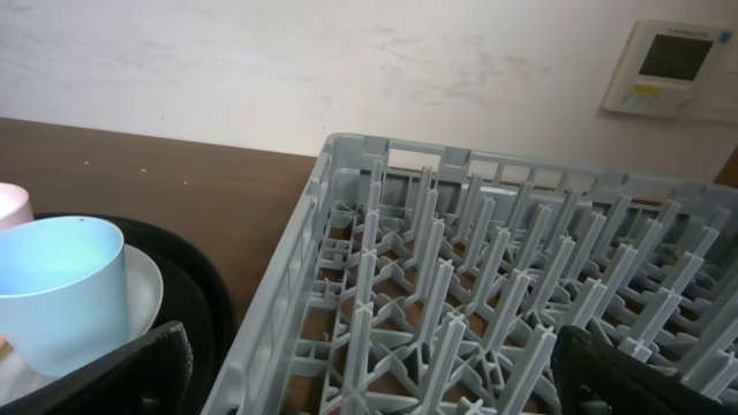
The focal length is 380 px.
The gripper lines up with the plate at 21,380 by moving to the left.
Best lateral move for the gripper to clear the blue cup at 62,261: right.
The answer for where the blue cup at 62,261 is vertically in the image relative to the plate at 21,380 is up.
